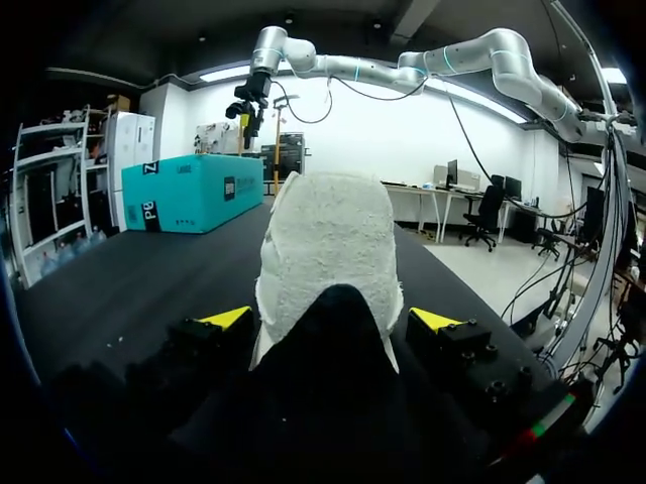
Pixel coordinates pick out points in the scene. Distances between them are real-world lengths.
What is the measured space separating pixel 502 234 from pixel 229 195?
389.4cm

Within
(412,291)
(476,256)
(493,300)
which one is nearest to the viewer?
(412,291)

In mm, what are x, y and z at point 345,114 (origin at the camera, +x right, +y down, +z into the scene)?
(271, -1837, 2797)

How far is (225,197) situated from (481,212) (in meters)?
3.057

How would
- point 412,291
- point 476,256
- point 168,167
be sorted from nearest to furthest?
point 412,291, point 168,167, point 476,256

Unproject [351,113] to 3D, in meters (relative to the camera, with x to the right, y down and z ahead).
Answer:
(0.363, -1.857, 2.791)

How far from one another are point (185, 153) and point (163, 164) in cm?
358.7

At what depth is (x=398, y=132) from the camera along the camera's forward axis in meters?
2.868

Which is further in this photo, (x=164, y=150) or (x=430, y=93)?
(x=430, y=93)

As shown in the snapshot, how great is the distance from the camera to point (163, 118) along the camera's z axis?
215.2 centimetres

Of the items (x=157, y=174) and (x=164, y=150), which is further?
(x=164, y=150)

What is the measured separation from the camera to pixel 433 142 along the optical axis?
2.892 m

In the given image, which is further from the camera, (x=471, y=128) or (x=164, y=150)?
(x=471, y=128)

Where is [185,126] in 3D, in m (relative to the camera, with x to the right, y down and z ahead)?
(-2.505, -1.949, 2.742)

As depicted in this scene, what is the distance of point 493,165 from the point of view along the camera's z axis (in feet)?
9.475

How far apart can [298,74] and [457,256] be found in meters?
2.551

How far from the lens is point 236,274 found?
9.11 inches

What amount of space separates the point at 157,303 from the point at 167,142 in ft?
12.002

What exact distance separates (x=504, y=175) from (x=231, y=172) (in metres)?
4.519

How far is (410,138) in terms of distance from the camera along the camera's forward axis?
9.485ft

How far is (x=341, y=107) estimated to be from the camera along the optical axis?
2765 mm

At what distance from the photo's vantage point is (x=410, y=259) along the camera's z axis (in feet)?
0.966

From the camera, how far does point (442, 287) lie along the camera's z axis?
218mm
